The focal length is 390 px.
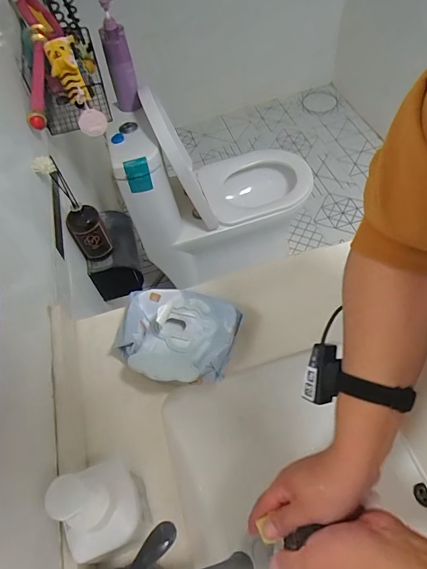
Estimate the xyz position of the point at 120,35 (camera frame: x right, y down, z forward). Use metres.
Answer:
(-0.271, -0.722, 1.129)

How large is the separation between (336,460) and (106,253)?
29.04 inches

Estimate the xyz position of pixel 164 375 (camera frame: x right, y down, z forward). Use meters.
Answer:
(-0.067, 0.126, 0.538)

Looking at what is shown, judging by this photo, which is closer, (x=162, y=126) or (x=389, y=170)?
(x=389, y=170)

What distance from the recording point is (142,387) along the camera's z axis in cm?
58.2

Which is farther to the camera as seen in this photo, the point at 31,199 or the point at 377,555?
the point at 31,199

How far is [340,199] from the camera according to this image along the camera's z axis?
2058 mm

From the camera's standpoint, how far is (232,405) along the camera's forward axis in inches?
23.88

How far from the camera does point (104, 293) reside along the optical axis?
1.034 meters

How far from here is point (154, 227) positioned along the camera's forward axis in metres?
1.380

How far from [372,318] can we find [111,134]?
1.082 m

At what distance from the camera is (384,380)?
1.322 feet

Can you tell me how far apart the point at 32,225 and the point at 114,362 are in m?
0.762

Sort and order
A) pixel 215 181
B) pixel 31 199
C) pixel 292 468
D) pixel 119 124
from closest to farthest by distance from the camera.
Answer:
pixel 292 468
pixel 31 199
pixel 119 124
pixel 215 181

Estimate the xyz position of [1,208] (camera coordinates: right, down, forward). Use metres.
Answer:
(-0.616, -0.221, 1.133)

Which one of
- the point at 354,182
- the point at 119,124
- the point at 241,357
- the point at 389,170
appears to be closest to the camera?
the point at 389,170

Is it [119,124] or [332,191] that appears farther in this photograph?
[332,191]

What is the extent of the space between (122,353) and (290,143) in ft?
7.315

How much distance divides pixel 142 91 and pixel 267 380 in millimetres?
988

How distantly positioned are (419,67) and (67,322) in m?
2.498

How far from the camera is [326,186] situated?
2155 millimetres

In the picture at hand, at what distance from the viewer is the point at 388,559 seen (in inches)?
13.37

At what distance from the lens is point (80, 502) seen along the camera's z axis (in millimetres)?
341
